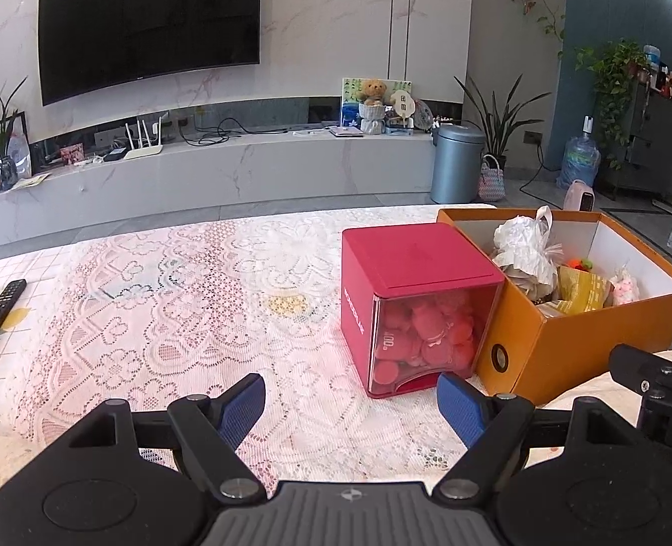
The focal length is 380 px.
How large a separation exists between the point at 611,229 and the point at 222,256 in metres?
0.583

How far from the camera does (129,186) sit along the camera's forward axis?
161.9cm

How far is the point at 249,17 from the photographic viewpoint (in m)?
1.446

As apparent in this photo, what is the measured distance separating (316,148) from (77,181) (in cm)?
122.8

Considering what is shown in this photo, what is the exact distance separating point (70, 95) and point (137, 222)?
31.92 inches

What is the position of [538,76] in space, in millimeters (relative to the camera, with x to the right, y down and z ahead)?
(1294, -1305, 1951)

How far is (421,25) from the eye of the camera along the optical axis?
1696mm

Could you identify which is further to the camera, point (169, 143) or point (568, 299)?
point (169, 143)

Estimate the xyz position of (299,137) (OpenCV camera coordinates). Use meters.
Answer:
(-0.184, -0.667, 1.760)

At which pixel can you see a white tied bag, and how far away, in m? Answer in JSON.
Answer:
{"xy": [524, 251], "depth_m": 0.357}

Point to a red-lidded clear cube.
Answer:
(414, 307)

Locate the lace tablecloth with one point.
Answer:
(173, 307)

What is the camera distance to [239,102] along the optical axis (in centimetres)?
177.9

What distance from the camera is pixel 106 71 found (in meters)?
1.400

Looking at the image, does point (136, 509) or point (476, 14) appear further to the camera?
point (476, 14)

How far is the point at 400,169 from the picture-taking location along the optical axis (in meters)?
1.871

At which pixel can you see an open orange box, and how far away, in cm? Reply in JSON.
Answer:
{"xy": [564, 351], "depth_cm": 27.5}

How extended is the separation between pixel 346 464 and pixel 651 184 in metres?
3.344

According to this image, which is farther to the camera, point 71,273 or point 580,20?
point 580,20

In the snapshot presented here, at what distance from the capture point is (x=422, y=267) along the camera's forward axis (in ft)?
1.015

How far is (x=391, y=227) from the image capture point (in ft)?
1.216
